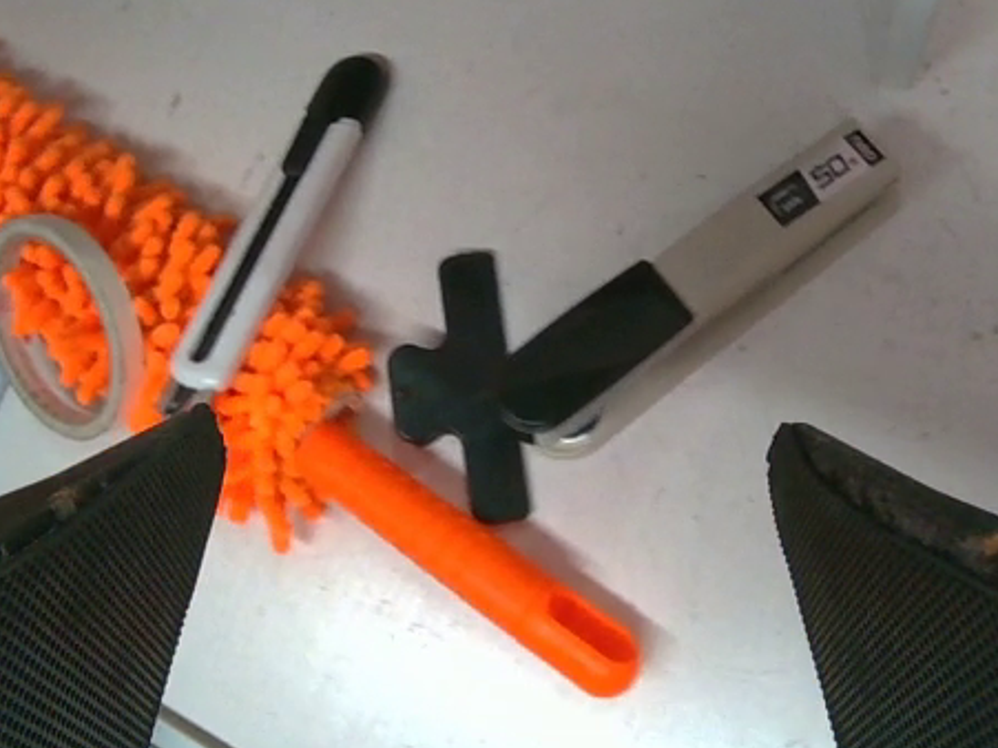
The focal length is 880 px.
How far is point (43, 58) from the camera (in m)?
0.427
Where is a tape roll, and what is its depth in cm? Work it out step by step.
Location: (32, 375)
Endpoints: (14, 220), (111, 426)
Apparent span = √((111 - 14)² + (426 - 220)²) = 228 px
True span ≈ 8.9 cm
Depth = focal length · true span / apparent span = 880 · 8.9 / 228 = 34.4 cm
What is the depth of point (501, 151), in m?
0.343
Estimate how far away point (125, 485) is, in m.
0.112
